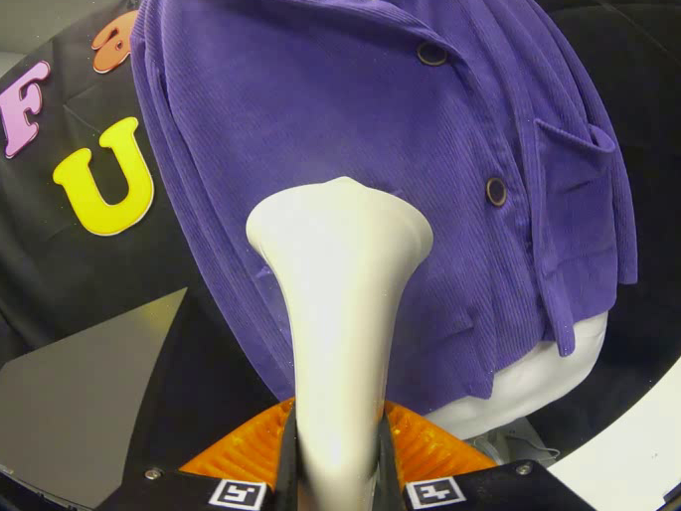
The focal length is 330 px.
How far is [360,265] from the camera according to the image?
12.3 cm

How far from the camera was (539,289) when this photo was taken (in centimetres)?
22.9

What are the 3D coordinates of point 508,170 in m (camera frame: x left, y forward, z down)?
(-0.124, 0.211, -0.072)

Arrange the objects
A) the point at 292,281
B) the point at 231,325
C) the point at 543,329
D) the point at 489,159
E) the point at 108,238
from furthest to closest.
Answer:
the point at 108,238 > the point at 231,325 > the point at 543,329 > the point at 489,159 > the point at 292,281

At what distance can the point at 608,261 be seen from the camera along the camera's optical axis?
9.61 inches

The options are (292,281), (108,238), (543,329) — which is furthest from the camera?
(108,238)

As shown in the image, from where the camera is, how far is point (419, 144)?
0.214m

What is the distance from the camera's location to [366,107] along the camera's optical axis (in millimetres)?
204

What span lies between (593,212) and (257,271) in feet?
0.964

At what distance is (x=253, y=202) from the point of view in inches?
8.72

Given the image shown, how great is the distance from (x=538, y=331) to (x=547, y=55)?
27.4 centimetres

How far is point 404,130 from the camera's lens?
0.690ft

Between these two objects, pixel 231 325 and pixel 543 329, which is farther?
pixel 231 325

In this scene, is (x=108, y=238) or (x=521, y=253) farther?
(x=108, y=238)

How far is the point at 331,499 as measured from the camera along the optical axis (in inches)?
3.47

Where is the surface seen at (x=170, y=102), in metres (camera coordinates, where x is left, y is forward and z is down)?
(0.125, 0.193, -0.131)

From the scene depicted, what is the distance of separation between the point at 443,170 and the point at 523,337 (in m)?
0.178

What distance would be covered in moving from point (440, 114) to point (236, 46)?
159 mm

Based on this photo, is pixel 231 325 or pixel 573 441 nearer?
pixel 231 325

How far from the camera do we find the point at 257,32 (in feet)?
0.579

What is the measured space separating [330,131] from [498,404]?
0.343 metres

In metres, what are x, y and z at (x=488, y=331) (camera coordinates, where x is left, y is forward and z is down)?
(-0.123, 0.243, 0.071)

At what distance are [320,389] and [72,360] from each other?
1.213 feet
